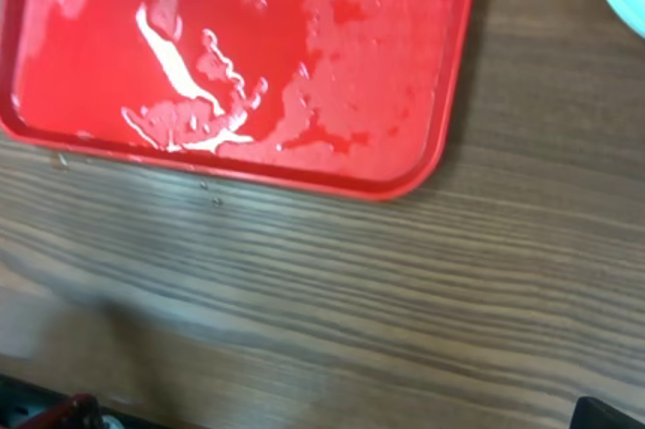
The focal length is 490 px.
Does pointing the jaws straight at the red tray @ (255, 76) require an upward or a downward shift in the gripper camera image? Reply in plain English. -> In image space, the end effector points at the red tray after moving up.
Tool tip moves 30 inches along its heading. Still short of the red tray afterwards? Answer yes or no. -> no
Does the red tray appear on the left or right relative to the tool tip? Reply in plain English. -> To center on the red tray, the arm must translate left.
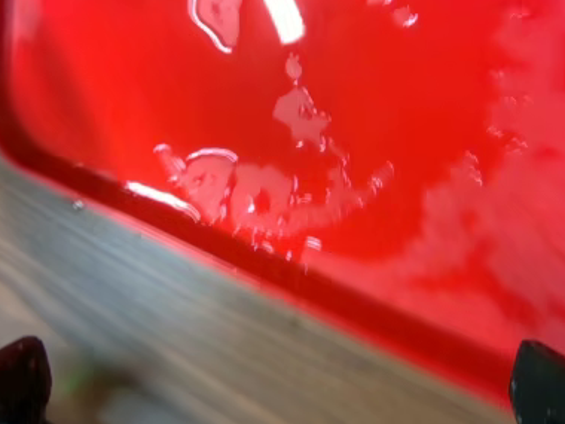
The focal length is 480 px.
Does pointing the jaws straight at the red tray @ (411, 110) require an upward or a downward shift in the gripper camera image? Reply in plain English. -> In image space, the end effector points at the red tray after moving up.
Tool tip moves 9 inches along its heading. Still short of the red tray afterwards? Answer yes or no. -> no
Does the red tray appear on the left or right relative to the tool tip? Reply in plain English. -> To center on the red tray, the arm must translate right.
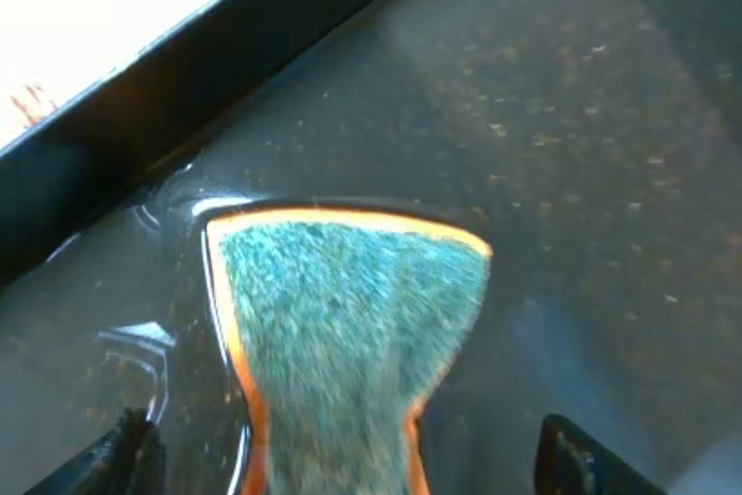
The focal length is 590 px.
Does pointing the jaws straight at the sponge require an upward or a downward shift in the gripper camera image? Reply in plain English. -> In image space, the end effector points at the sponge after moving up.
